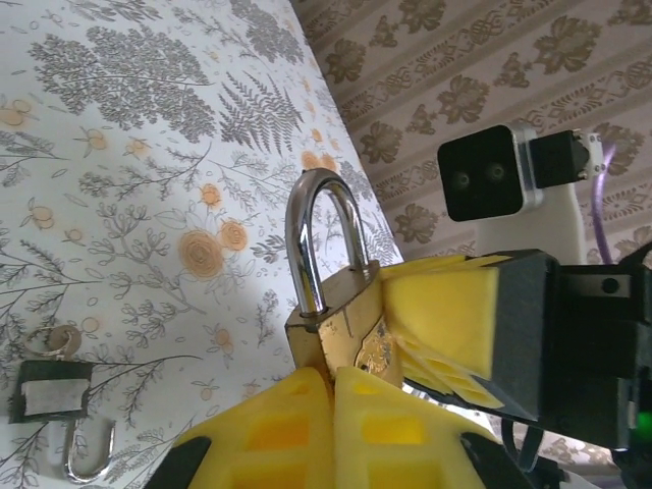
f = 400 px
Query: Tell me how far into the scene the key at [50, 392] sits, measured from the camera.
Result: 7.5 in
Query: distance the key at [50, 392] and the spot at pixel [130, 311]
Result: 2.6 in
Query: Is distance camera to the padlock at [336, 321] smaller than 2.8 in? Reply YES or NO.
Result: NO
